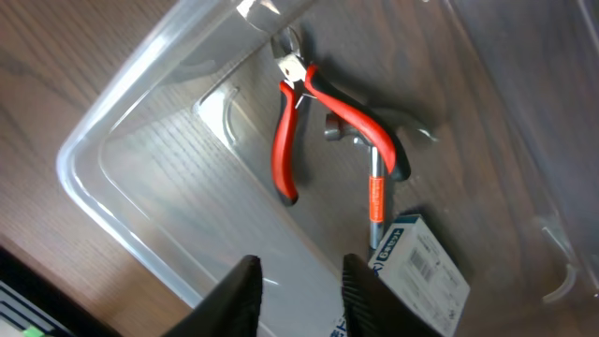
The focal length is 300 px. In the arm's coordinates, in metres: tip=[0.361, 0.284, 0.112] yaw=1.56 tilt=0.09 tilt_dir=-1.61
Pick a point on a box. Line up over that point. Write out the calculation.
Box: at (416, 271)
Going straight down, the gripper lands at: (314, 144)
Offset right in the picture ≈ 0.070 m
Offset up in the picture ≈ -0.068 m
Picture right, in the arm's axes = (cos(yaw), sin(yaw)) = (cos(1.56), sin(1.56)) = (0.011, 1.000)
Picture up, in the arm's axes = (-sin(yaw), cos(yaw)) = (-1.000, 0.011)
Move = offset right * picture right + offset up * picture up = 0.070 * (0.011, 1.000) + (-0.068) * (-1.000, 0.011) = (0.069, 0.069) m
New position = tip + move = (0.361, 0.284) + (0.069, 0.069) = (0.430, 0.353) m
Length of the move = sqrt(0.069^2 + 0.069^2) = 0.098 m
Already lined up (within 0.02 m)? 0.098 >= 0.02, so no
